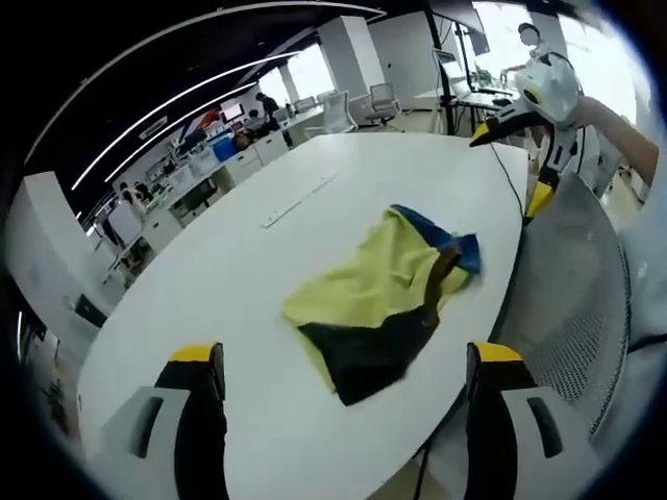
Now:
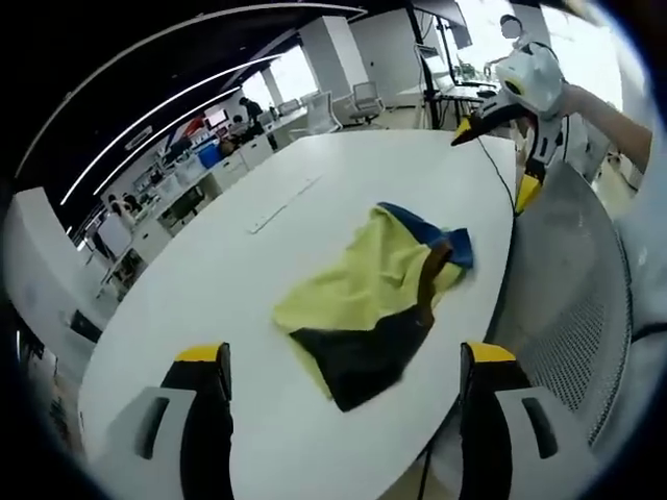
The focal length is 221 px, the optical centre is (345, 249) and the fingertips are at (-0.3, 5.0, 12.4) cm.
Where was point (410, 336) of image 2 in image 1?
[415, 335]
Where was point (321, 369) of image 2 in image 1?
[327, 363]
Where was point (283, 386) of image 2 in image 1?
[288, 379]
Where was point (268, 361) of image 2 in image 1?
[275, 354]
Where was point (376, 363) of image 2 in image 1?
[381, 359]
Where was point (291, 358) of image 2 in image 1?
[298, 351]
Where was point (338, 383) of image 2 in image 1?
[342, 378]
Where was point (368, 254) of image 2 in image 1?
[379, 254]
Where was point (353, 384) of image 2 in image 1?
[357, 379]
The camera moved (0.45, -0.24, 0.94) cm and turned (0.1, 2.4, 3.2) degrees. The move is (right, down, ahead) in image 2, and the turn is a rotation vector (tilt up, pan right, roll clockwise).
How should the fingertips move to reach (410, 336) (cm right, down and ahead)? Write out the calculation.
Same point in image 1: (415, 335)
Lens distortion: small
Corrected for the turn = (415, 335) rotated by (-0.1, -2.4, -3.2) degrees = (410, 331)
Shift in y = 331 − 336 = -5 px, too small to triangulate
Estimated depth ≈ 25.3 cm
Right of the camera ≈ 8.1 cm
Down from the camera ≈ 10.8 cm
From the fingertips = (right, down, depth) − fingertips = (8.1, 10.8, 25.3) − (-0.3, 5.0, 12.4) = (8.4, 5.8, 12.9) cm
Between the fingers? no
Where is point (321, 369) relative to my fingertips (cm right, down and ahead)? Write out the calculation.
Same point in image 1: (327, 363)
Lens distortion: too large to triangulate
Estimated depth ≈ 25.3 cm
Right of the camera ≈ -3.0 cm
Down from the camera ≈ 15.4 cm
From the fingertips = (right, down, depth) − fingertips = (-3.0, 15.4, 25.3) − (-0.3, 5.0, 12.4) = (-2.7, 10.4, 12.9) cm
Between the fingers? no
